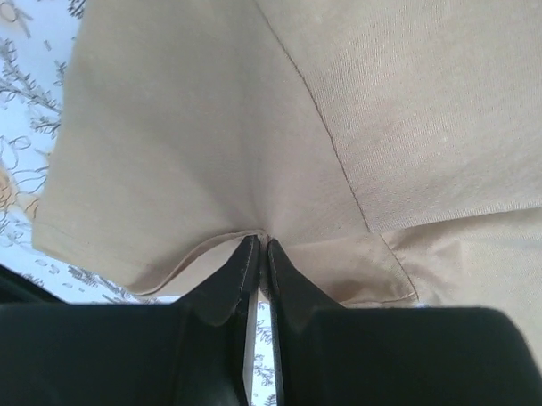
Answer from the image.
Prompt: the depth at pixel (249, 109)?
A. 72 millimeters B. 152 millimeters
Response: B

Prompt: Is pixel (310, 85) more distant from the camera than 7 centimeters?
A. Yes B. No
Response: A

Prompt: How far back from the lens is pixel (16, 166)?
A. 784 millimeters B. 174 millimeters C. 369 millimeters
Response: B

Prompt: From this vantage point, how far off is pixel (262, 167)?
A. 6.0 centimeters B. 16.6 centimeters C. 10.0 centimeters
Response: B

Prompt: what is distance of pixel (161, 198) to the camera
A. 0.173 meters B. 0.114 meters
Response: A

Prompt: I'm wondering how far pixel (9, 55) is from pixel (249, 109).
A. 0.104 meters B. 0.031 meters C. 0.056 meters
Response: A

